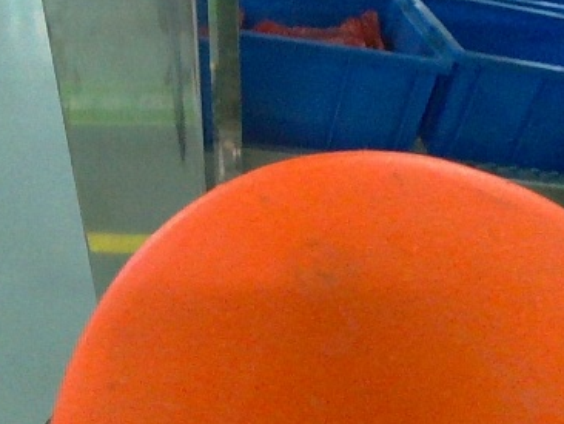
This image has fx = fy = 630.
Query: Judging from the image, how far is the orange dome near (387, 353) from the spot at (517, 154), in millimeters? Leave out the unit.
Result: 973
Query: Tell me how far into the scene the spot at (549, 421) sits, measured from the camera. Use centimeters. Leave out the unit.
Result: 6.5
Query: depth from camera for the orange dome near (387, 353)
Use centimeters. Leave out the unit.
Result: 6.8
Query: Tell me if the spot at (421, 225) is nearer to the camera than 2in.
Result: nope
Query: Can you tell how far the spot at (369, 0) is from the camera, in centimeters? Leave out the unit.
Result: 111.6
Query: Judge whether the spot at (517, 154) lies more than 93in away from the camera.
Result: nope
